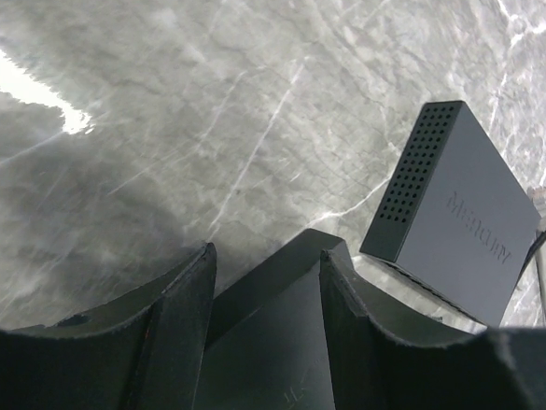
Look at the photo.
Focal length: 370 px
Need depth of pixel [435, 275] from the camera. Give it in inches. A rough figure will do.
Maybe 8 inches.

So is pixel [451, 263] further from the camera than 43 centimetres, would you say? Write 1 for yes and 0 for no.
0

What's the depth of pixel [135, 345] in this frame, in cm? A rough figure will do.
Somewhere near 7 centimetres.

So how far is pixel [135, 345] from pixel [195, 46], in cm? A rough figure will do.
I'd say 11 centimetres.

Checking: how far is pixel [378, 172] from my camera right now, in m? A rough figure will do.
Maybe 0.21 metres.

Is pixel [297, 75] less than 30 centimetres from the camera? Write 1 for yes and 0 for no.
1

